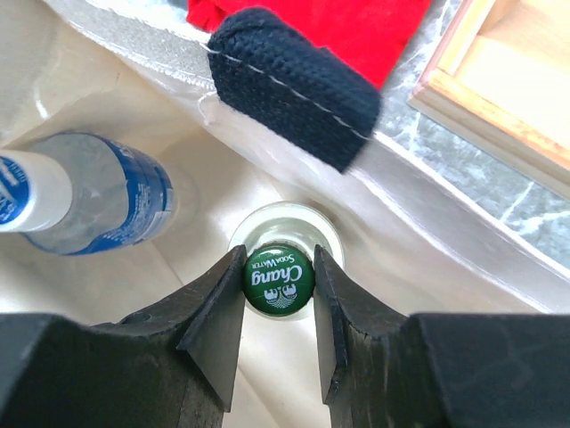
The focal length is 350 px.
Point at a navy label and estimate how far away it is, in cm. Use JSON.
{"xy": [14, 186], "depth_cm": 12.0}
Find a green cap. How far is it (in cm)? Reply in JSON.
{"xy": [280, 275], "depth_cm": 13.0}
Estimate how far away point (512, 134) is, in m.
0.297
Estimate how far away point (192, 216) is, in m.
0.321
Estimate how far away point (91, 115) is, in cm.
13.9
